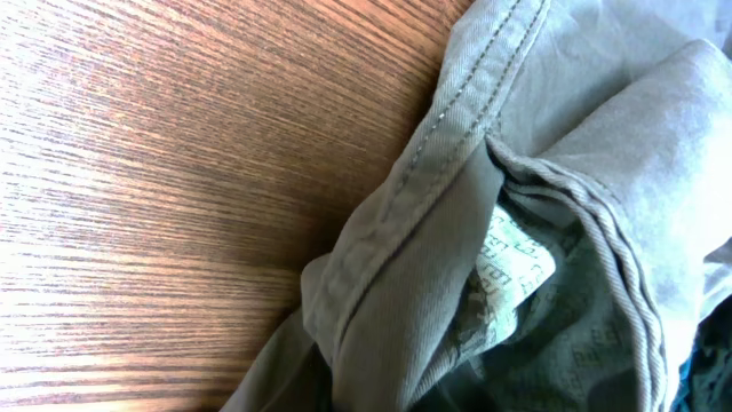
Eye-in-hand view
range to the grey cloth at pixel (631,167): 13.2 cm
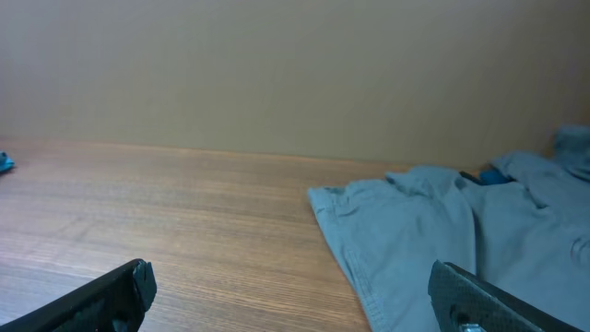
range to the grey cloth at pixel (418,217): 40.5 cm
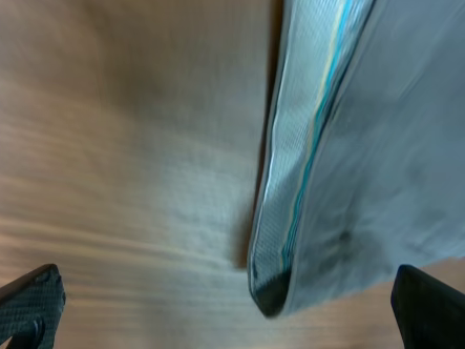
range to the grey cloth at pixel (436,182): 22.8 cm
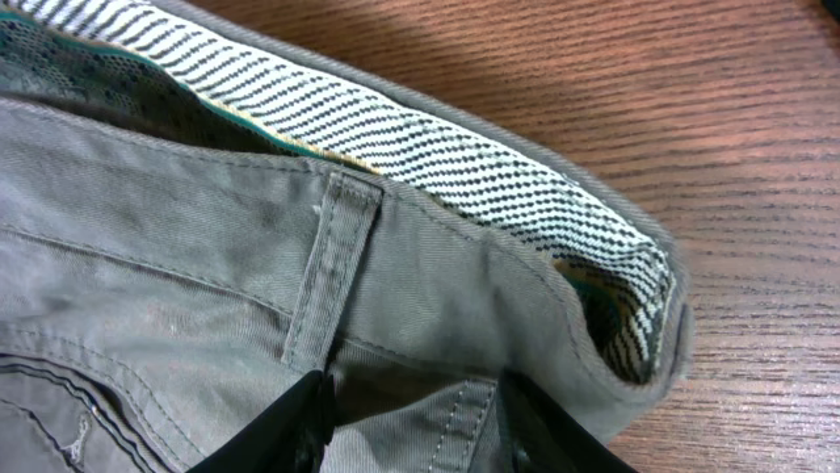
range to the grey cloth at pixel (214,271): 12.9 cm
